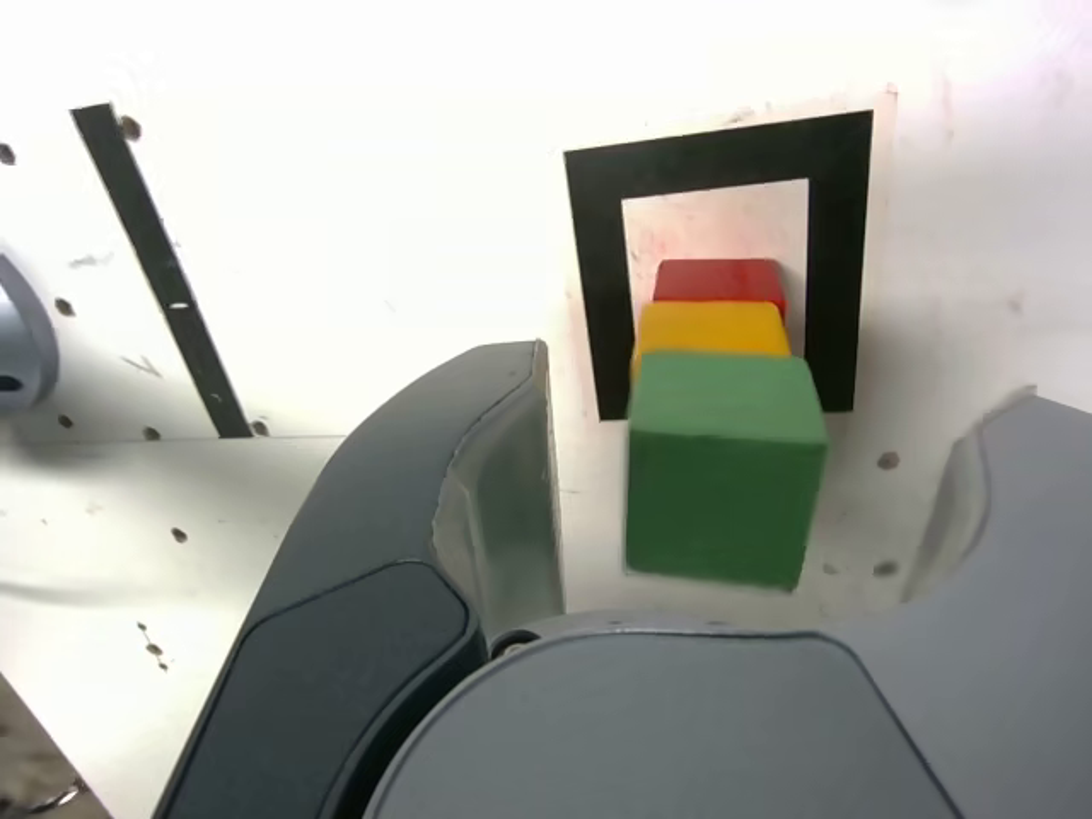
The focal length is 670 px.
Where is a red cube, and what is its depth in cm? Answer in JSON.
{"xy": [685, 280], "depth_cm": 21.8}
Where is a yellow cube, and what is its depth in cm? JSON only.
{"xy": [744, 328], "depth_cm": 17.9}
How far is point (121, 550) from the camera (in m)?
0.387
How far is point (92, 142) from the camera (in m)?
0.262
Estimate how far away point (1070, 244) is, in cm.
20.9
